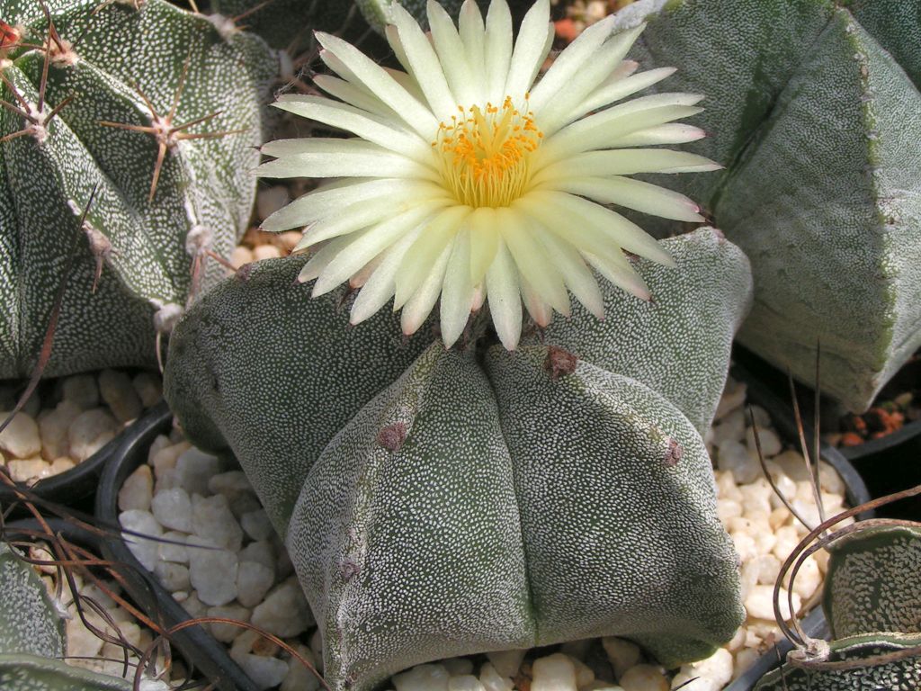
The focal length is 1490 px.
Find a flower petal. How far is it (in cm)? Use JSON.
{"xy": [623, 163], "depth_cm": 18.5}
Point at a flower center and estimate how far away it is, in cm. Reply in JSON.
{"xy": [487, 153], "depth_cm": 19.0}
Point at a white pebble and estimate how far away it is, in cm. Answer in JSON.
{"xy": [212, 571], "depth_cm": 23.3}
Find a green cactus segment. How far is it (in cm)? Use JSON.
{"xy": [615, 509], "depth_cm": 19.7}
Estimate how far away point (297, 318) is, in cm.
20.9
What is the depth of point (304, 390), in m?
0.211
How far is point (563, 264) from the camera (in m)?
0.180
